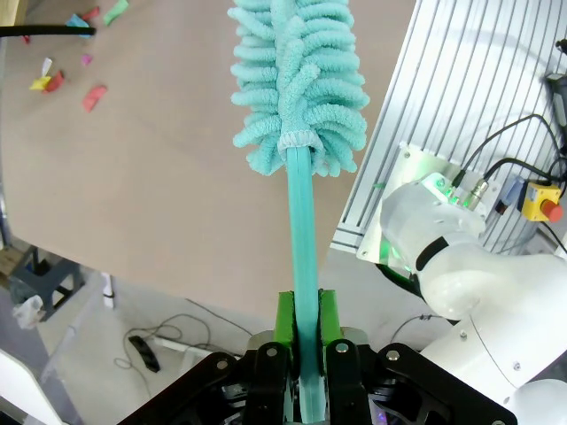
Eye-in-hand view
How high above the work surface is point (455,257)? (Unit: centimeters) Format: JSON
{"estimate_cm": 9.2}
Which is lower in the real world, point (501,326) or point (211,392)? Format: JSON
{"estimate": "point (501,326)"}
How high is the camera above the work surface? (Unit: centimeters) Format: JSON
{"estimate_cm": 39.8}
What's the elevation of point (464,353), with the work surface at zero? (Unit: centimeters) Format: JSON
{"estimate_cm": 21.6}
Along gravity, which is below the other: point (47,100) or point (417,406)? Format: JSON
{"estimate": "point (47,100)"}
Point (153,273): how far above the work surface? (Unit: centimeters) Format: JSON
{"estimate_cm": 0.0}
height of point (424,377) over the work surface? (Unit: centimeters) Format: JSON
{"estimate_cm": 34.4}
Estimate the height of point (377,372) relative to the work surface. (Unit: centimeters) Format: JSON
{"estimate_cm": 33.6}
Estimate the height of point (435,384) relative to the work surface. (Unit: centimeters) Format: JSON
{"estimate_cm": 34.8}
